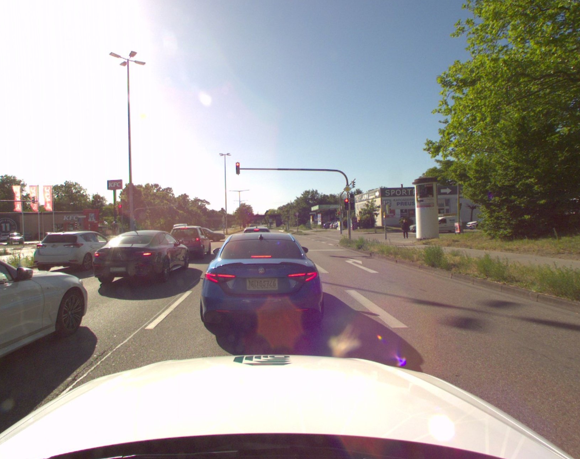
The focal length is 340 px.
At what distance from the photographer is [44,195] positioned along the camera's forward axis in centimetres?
4993

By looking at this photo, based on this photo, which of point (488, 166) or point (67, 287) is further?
point (488, 166)

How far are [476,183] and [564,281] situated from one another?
1067 centimetres

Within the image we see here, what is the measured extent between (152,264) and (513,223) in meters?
14.9

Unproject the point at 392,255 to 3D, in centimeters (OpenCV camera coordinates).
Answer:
(430, 107, 1544)

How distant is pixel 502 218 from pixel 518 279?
8907 mm

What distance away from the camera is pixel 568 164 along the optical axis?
46.2ft

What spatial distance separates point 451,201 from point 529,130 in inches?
1803

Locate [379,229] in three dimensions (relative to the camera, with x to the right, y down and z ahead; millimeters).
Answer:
(12993, -33, 52907)

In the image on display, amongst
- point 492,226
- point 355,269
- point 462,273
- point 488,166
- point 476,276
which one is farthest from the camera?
point 488,166

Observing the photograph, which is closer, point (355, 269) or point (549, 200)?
point (355, 269)

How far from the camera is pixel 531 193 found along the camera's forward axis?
1454cm

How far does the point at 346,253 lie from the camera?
60.6 ft

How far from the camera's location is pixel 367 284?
9.15m

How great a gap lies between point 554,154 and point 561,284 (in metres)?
10.5

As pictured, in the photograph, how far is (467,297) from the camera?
296 inches

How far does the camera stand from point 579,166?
14.4 metres

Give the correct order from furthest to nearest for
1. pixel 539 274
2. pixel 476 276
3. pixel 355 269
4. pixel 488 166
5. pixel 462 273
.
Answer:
pixel 488 166 → pixel 355 269 → pixel 462 273 → pixel 476 276 → pixel 539 274

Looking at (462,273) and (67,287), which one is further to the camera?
(462,273)

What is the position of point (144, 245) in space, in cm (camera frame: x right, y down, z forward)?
(-379, 41, 851)

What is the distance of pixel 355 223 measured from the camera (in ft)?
186

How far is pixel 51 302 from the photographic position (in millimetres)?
4183

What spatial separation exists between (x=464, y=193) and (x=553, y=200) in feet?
11.1
